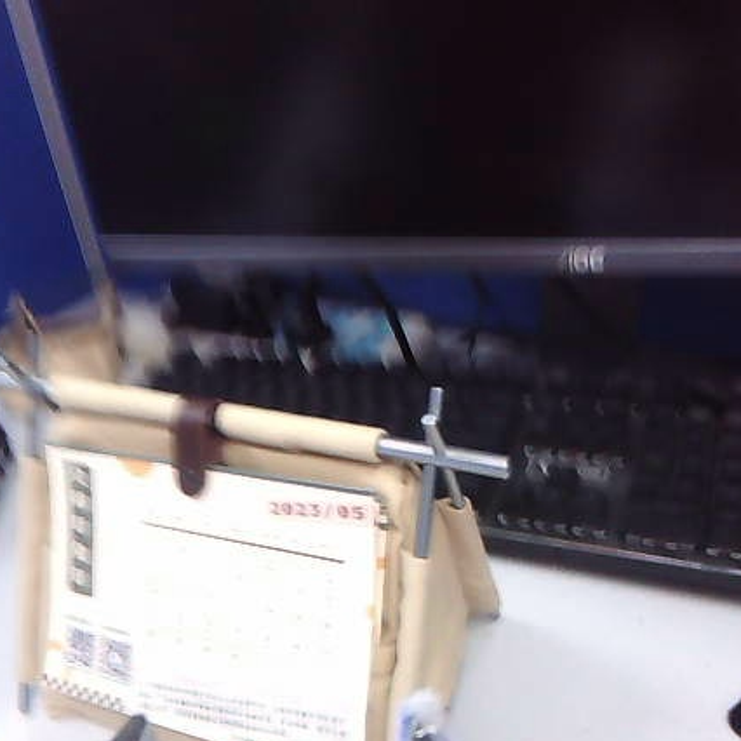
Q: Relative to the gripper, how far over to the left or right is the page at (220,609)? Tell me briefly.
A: For the page at (220,609): 1.8 inches left.
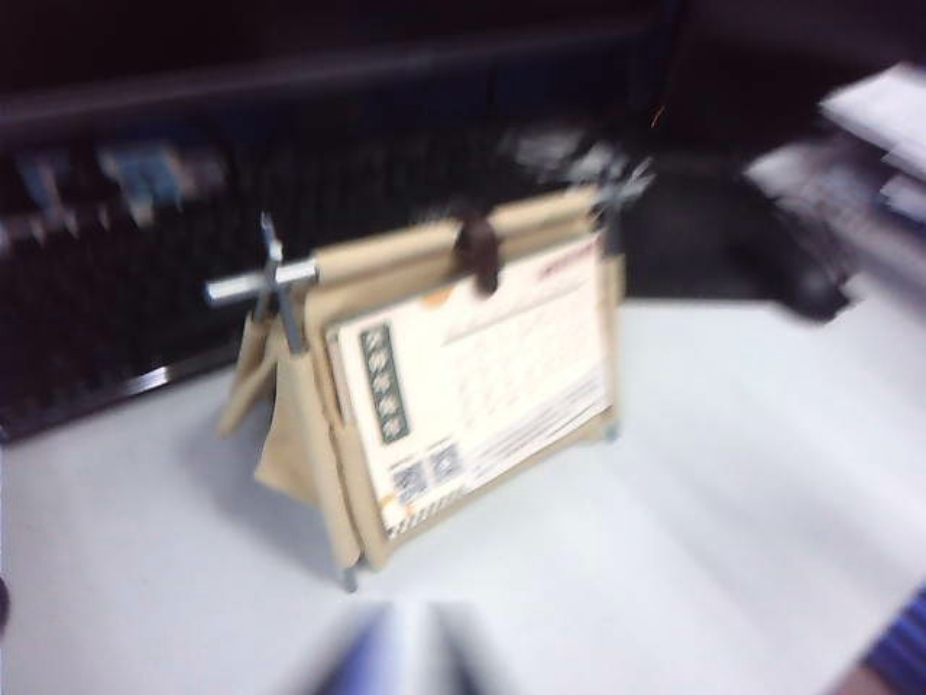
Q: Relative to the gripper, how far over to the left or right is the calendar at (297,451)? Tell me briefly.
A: For the calendar at (297,451): 2.9 inches left.
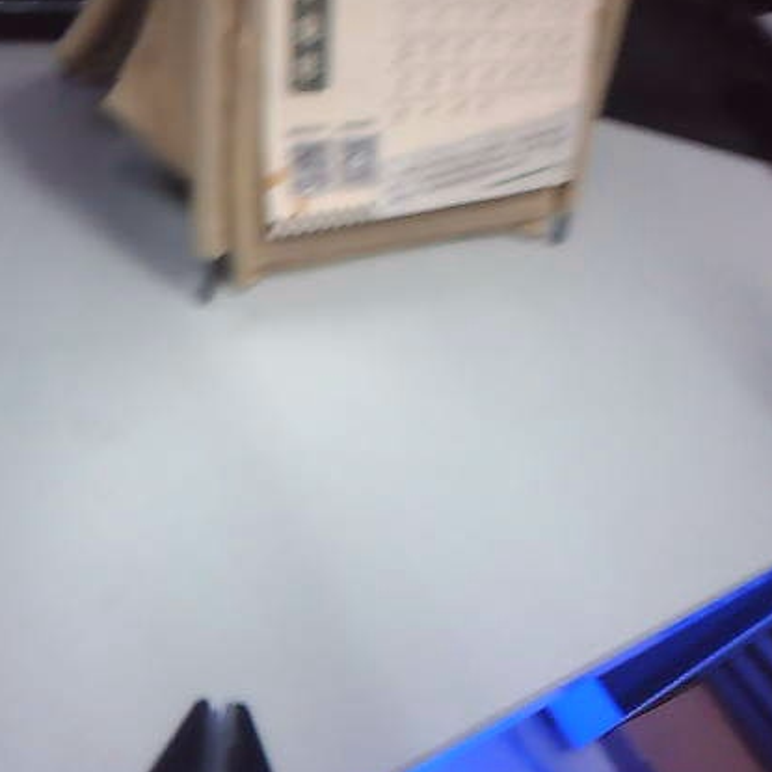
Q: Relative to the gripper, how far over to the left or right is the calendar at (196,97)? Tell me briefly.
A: For the calendar at (196,97): 1.1 inches left.
